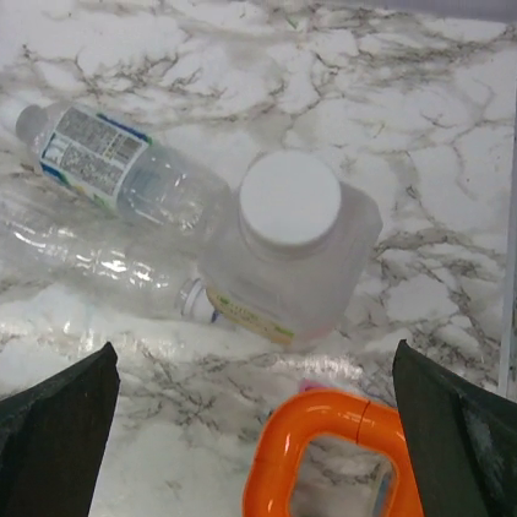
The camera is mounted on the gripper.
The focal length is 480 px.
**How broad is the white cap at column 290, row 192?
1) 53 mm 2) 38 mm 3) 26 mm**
2)

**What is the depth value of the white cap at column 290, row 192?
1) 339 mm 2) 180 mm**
2)

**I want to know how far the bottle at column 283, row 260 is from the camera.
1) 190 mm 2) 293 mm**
1)

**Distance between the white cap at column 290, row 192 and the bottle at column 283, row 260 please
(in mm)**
27 mm

